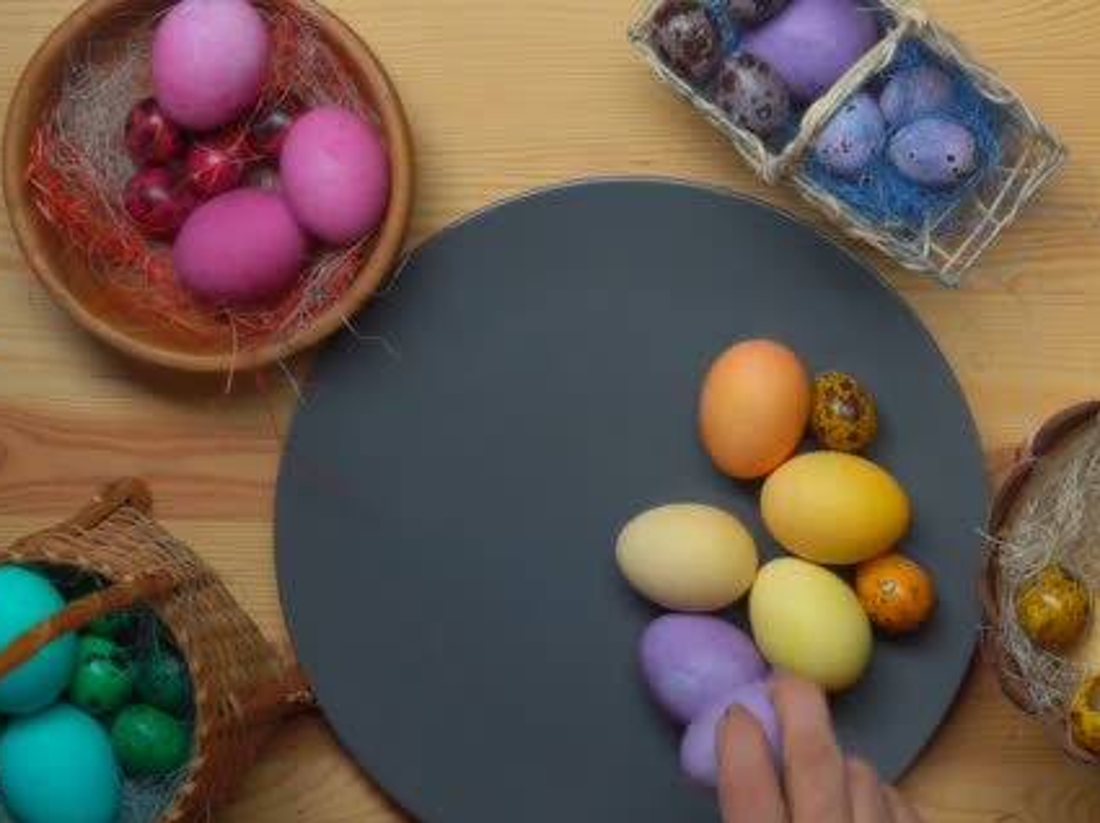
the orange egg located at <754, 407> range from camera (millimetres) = 1007
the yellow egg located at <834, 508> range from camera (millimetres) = 1001
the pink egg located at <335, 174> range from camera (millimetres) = 1007
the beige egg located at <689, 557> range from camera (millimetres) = 1005
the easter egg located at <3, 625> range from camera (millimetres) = 942
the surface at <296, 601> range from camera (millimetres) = 1052
